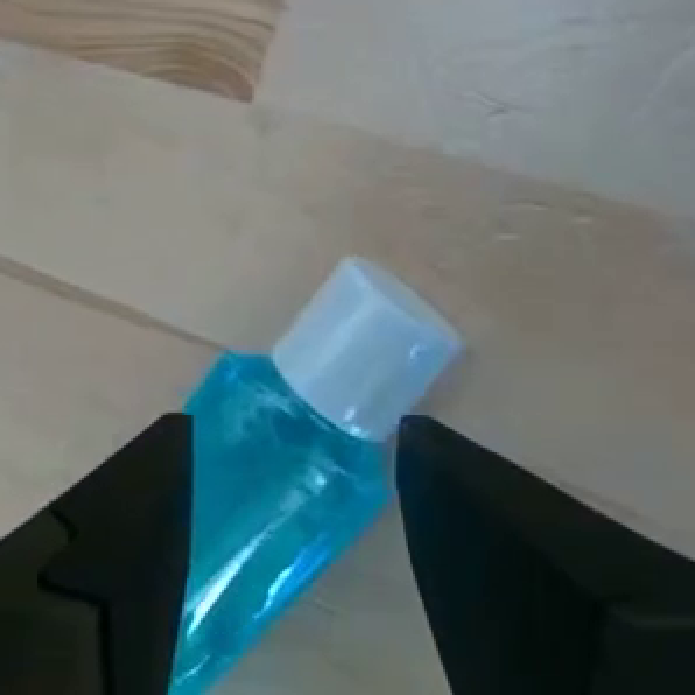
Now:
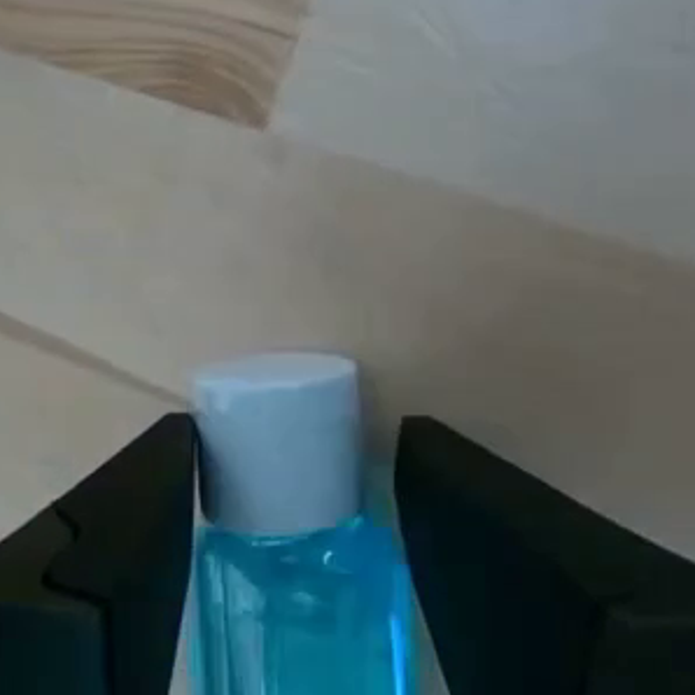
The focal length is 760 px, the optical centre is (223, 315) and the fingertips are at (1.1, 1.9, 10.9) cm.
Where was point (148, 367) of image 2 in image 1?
[177, 315]
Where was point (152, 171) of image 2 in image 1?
[162, 141]
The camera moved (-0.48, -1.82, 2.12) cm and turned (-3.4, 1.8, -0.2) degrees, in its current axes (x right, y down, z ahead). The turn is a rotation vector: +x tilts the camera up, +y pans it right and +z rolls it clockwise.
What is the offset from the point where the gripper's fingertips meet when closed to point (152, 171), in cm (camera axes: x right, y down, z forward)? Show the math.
Match in image 1: (162, 141)
Lens distortion: small
With the camera's turn undone = (162, 141) rotated by (3.4, -1.8, 0.2) degrees = (137, 92)
Disparity in y = 92 − 171 = -79 px
Pixels from centre = 92 − 315 = -223 px
Depth = (focal length × move down − pixels from centre × move ahead) / disparity = (760 × (-1.82) − (-223) × 2.12) / (-79) = (-1383.2 − (-472.76)) / (-79) = -910.44 / (-79) = 11.5 cm
Right of the camera = (x − centre x) × depth / focal length = (152 − 223) × 11.5 / 760 = -1.1 cm
Down from the camera = (y − centre y) × depth / focal length = (171 − 315) × 11.5 / 760 = -2.2 cm
Offset = (right, down, depth) − fingertips = (-1.1, -2.2, 11.5) − (1.1, 1.9, 10.9) = (-2.2, -4.1, 0.6) cm
If I closed now, would that point be between the fingertips? no
